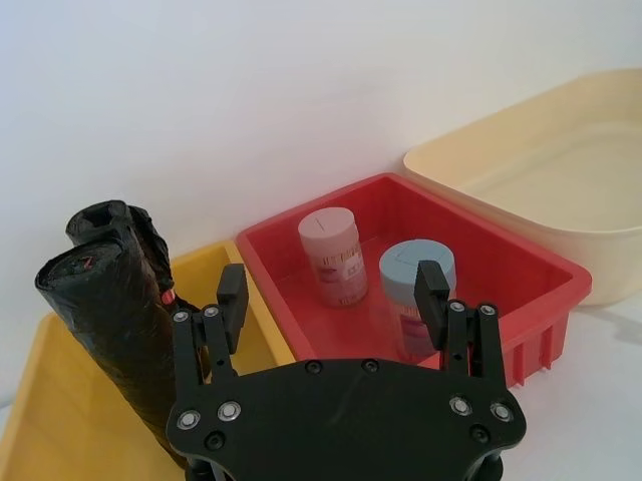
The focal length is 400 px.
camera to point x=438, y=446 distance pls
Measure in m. I'd say 0.105 meters.
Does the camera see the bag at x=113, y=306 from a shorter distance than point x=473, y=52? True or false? True.
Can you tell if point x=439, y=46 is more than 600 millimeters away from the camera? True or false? False.
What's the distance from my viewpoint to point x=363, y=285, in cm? Roughly 37.1 centimeters from the viewpoint.
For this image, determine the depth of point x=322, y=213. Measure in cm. Maybe 36.1 centimeters.
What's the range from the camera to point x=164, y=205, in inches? I'd estimate 14.0 inches.
